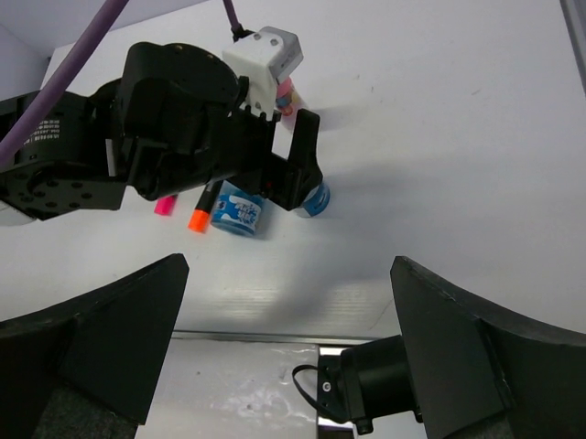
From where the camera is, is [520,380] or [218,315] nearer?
[520,380]

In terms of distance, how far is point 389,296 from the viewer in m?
0.443

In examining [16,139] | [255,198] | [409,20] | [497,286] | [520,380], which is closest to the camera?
[520,380]

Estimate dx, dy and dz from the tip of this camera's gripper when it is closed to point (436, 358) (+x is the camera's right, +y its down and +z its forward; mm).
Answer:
(43, 20, -50)

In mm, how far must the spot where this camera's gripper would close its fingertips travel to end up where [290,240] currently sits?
366

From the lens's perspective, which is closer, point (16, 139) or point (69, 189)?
point (16, 139)

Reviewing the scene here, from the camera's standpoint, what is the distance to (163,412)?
487 millimetres

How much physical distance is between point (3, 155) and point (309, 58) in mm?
540

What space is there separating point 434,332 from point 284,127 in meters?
0.524

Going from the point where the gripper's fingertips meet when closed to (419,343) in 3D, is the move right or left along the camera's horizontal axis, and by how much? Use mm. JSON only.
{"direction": "right", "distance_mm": 43}

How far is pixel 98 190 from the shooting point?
0.810 ft

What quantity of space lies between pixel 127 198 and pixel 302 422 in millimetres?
482

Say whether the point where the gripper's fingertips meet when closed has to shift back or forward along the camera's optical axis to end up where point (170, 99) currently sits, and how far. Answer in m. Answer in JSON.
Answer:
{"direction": "forward", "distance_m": 0.075}

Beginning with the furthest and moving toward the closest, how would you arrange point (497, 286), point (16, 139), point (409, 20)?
point (409, 20)
point (497, 286)
point (16, 139)

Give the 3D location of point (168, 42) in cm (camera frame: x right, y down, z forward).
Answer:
(-29.3, -38.4, 78.3)

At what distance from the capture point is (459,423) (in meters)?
0.085

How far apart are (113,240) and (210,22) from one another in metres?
0.492

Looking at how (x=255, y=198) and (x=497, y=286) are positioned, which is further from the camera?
(x=255, y=198)

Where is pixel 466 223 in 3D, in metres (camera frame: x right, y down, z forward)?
(0.204, 0.008, 0.442)

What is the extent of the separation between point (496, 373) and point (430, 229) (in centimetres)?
40.6

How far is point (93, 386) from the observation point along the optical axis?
8.5 cm

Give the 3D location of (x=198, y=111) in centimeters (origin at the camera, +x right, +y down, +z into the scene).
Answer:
(-6.6, -6.7, 22.8)

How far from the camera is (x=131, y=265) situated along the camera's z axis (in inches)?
23.56

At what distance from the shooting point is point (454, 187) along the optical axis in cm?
46.2

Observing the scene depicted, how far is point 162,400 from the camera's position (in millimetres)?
493

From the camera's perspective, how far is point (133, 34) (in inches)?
33.13

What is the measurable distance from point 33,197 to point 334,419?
37.0 centimetres
